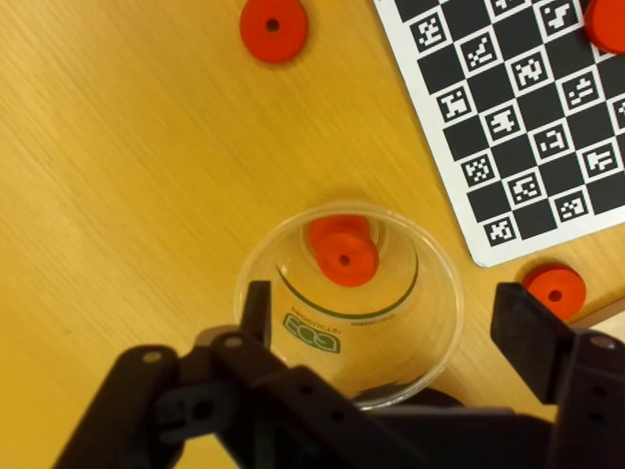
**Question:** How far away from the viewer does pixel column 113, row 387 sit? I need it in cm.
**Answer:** Close to 9.8 cm.

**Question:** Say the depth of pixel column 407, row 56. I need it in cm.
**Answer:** It's about 25.8 cm away.

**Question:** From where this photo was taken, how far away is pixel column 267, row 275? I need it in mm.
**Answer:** 310 mm from the camera.

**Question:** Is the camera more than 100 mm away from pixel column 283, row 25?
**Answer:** yep

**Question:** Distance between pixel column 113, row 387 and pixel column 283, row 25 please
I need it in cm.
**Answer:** The distance is about 21.3 cm.

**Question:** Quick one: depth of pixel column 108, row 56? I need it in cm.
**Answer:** Depth: 27.3 cm.

